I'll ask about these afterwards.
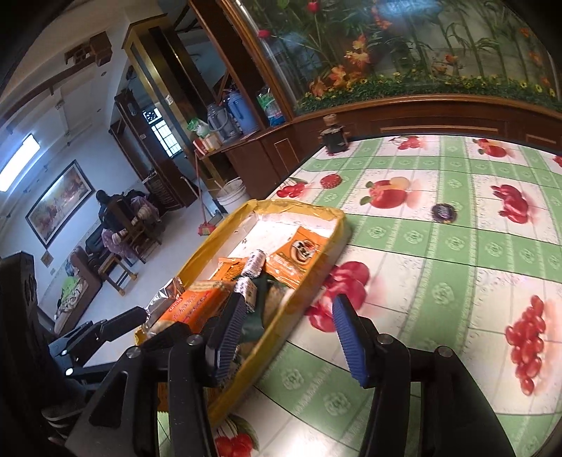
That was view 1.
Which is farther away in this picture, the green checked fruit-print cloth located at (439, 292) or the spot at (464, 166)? The spot at (464, 166), it's more distant.
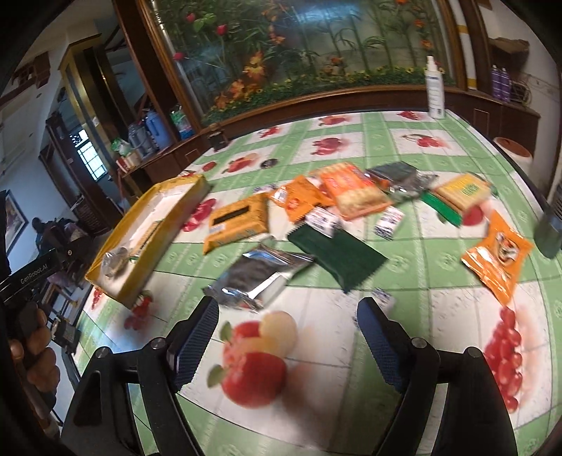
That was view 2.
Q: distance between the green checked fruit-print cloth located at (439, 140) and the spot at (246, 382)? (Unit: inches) Looks like 18.9in.
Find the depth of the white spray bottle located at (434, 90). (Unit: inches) About 13.1in from the camera.
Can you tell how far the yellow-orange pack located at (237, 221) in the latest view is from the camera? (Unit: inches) The depth is 10.6in.
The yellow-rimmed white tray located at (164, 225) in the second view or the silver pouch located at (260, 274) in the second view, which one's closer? That's the silver pouch.
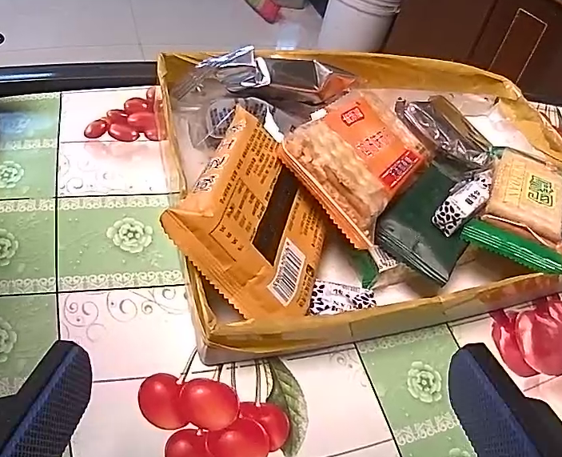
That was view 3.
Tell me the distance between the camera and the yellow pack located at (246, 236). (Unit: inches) 7.8in.
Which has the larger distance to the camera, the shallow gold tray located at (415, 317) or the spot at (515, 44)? The spot at (515, 44) is more distant.
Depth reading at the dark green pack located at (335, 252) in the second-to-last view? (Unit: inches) Looks like 7.8in.
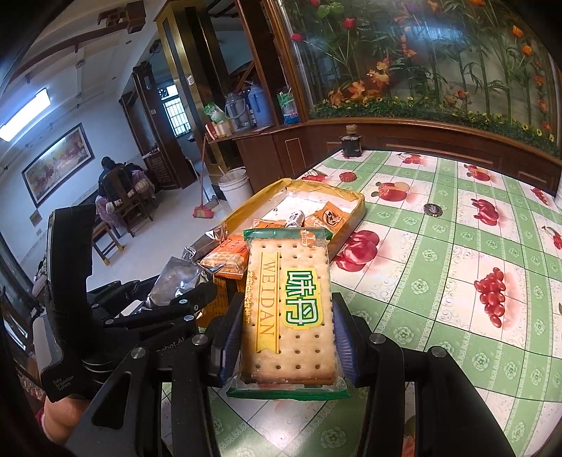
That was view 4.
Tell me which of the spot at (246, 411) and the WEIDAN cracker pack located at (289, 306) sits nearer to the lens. The closer one is the WEIDAN cracker pack located at (289, 306).
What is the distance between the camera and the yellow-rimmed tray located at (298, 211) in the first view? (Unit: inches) That's 12.0in.
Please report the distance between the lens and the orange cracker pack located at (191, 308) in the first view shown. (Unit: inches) I'd estimate 8.2in.
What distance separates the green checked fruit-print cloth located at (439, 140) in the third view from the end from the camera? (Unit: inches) Close to 12.2in.
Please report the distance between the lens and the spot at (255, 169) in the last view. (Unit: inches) 66.7in.
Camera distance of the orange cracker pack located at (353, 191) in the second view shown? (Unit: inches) Depth: 9.4in.
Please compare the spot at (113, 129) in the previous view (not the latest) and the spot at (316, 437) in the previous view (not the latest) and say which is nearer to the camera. The spot at (316, 437) in the previous view (not the latest) is closest.
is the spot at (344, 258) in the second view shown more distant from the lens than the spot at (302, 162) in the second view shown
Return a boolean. False
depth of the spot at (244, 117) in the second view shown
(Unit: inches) Looks like 46.8in.
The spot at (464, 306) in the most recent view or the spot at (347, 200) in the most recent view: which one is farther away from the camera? That's the spot at (347, 200) in the most recent view.
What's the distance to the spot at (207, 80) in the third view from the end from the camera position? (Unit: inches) Around 43.3in.
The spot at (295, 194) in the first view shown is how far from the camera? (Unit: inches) Its depth is about 16.3in.
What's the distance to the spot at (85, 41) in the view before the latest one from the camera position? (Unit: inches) It's about 66.0in away.
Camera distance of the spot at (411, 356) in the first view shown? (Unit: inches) Roughly 2.4in.
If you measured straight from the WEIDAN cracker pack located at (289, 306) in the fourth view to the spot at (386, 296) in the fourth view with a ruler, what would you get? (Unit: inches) 6.7in or so.
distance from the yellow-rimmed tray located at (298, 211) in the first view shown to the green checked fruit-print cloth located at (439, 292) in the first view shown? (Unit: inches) They're about 8.3in apart.
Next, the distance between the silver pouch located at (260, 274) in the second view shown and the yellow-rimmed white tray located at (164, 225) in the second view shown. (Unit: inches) Somewhere around 8.6in.
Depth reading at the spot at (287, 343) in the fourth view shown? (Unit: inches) Looks like 3.7in.
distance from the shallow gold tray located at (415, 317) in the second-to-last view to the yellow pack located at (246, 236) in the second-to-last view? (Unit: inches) Around 3.6in.
